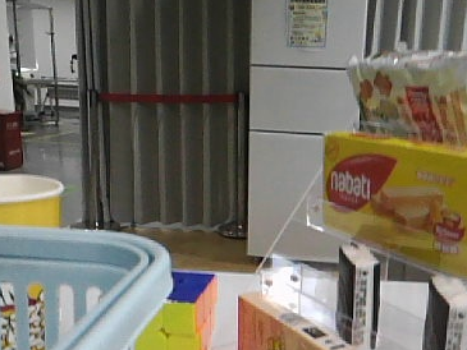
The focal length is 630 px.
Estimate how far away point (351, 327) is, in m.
0.509
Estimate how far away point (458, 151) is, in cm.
48.1
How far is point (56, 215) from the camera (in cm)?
59.2
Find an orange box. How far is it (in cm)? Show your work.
Position in the image: (431, 203)
Endpoints: (409, 256), (423, 142)
Span in the image = √((423 - 409)² + (256 - 142)²) = 115 px
Real span ≈ 9.4 cm
Distance = focal length × real span / span in the image = 630 × 9.4 / 115 = 51.5 cm
